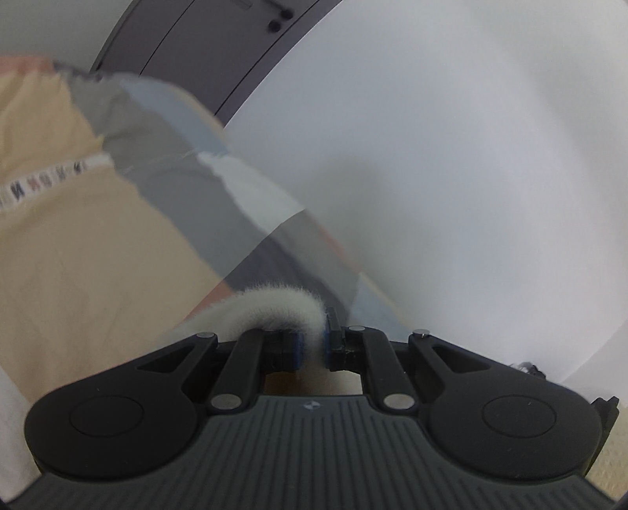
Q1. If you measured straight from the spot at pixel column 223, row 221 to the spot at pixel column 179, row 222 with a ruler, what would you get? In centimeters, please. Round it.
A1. 8 cm

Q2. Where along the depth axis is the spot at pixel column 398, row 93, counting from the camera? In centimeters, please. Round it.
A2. 87 cm

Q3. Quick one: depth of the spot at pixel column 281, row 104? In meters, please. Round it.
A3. 0.97 m

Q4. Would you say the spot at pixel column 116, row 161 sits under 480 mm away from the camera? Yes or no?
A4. yes

